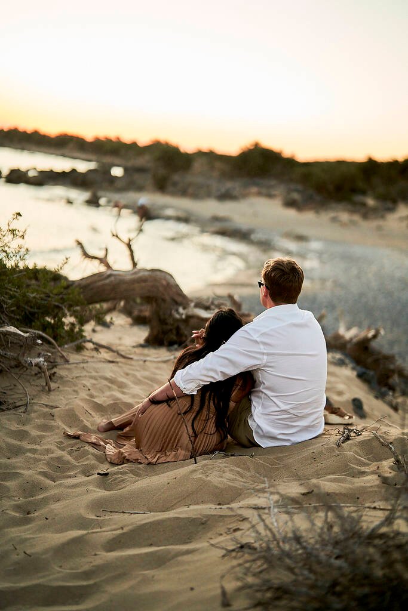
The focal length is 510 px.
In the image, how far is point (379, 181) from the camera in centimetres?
3709

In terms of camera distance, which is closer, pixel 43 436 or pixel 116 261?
pixel 43 436

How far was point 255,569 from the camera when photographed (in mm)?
2021

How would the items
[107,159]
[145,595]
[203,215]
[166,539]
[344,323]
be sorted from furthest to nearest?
[107,159] → [203,215] → [344,323] → [166,539] → [145,595]

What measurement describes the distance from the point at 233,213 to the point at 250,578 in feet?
99.1

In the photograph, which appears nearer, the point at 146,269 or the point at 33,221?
the point at 146,269

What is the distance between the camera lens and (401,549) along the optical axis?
5.97 feet

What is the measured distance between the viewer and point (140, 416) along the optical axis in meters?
3.72

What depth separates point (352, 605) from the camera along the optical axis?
5.46ft

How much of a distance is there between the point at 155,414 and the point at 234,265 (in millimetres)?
13352

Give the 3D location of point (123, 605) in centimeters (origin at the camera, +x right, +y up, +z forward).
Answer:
(-33, -124, 212)

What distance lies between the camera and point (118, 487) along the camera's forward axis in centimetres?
331

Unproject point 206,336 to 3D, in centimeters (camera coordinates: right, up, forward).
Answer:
(2, -22, 367)

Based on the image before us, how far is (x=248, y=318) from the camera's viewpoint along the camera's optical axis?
6.91 m

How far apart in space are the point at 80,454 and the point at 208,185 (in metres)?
37.7

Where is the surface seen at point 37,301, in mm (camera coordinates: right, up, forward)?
(-1751, 47, 5418)

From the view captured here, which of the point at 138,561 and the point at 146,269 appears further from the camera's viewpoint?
the point at 146,269

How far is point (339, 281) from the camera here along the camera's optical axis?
14555 mm

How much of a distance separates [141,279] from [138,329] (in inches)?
69.8

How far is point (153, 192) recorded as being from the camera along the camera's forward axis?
42156mm

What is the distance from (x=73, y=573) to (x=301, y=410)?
183 cm

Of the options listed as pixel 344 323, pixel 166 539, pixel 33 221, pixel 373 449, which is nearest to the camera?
pixel 166 539

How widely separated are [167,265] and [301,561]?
602 inches
